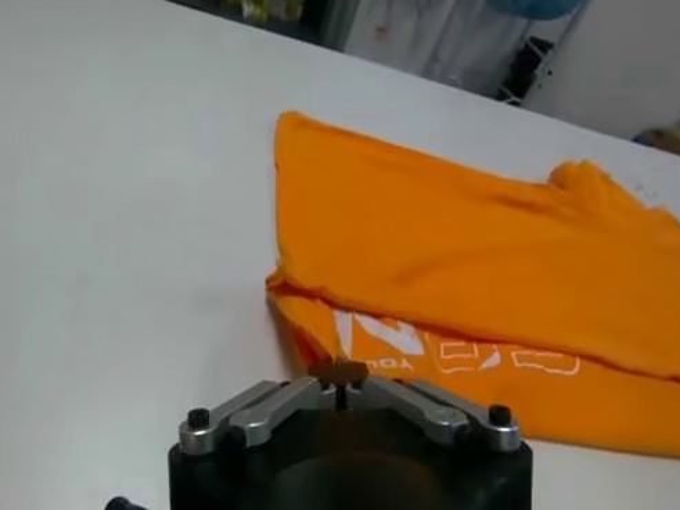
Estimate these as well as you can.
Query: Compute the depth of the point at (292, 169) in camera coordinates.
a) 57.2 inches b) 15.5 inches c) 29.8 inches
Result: b)
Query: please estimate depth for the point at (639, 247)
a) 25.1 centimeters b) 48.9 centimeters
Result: b)
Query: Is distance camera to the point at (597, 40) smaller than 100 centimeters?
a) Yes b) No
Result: b)
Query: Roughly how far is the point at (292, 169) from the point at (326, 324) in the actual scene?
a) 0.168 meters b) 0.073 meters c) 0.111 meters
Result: a)
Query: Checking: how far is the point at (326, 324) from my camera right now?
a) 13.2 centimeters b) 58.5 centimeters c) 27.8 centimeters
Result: c)
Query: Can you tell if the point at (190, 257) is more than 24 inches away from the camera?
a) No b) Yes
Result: a)
